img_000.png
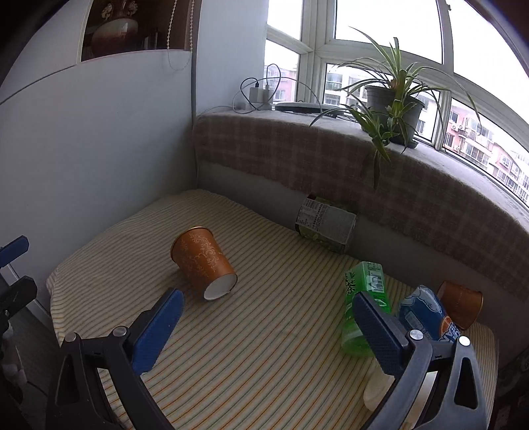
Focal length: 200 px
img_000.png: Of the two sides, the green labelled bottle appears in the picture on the right.
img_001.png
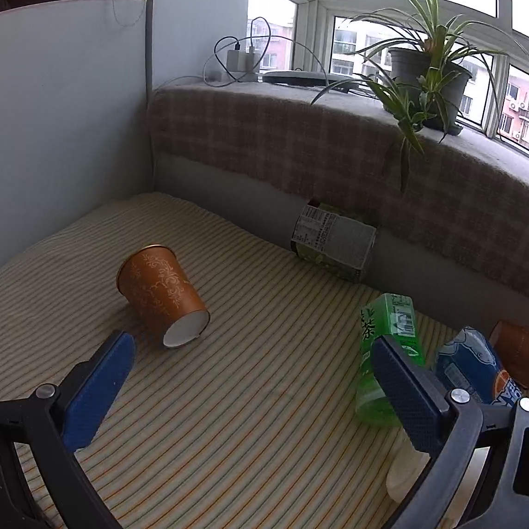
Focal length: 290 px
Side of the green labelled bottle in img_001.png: right.
